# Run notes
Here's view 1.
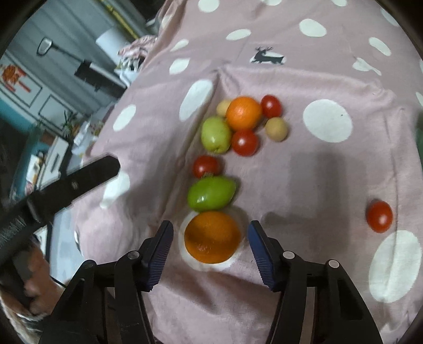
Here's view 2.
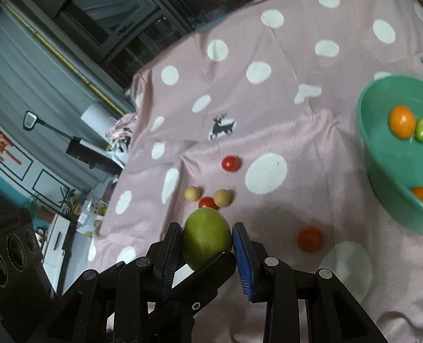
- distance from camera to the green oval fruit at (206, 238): 103 millimetres
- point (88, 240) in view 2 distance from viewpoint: 1329 millimetres
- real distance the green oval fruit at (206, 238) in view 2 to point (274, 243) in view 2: 129 millimetres
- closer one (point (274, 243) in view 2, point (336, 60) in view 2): Point (274, 243) in view 2
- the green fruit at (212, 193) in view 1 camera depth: 142 millimetres
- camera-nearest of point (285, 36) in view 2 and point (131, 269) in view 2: Point (131, 269) in view 2
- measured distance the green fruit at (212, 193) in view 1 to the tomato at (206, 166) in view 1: 33 millimetres
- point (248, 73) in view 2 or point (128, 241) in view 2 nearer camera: Point (128, 241) in view 2
